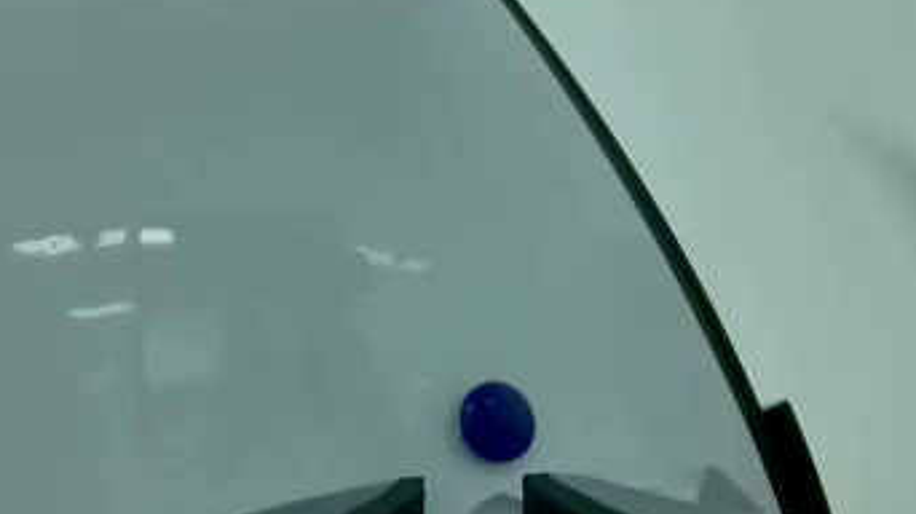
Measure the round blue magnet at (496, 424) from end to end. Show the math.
Real size ≈ 2.9 cm
Edges: (496, 381), (496, 461)
Size in the image = 461 - 381 = 80 px
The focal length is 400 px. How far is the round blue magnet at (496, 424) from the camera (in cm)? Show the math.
Distance from the camera = focal length · real size / size in the image = 400 · 2.9 / 80 = 14.5 cm
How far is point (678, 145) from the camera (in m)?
0.669
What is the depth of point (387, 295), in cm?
15.4
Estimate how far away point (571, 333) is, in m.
0.183
